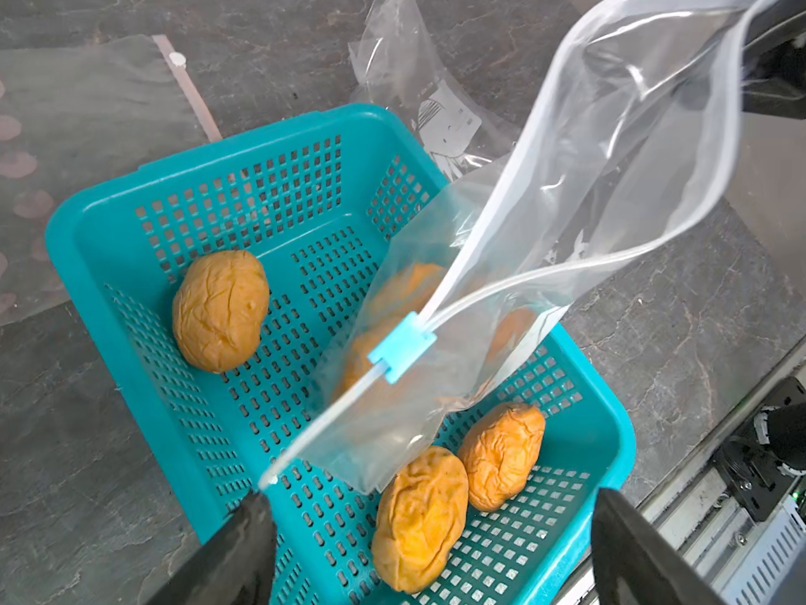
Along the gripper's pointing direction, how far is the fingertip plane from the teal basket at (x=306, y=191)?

0.315 meters

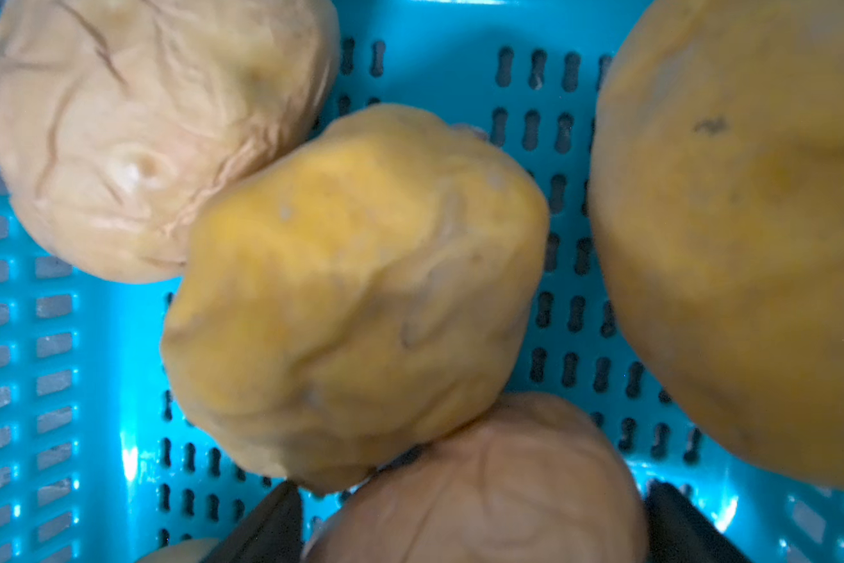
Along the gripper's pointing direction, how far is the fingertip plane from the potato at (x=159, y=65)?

0.021 meters

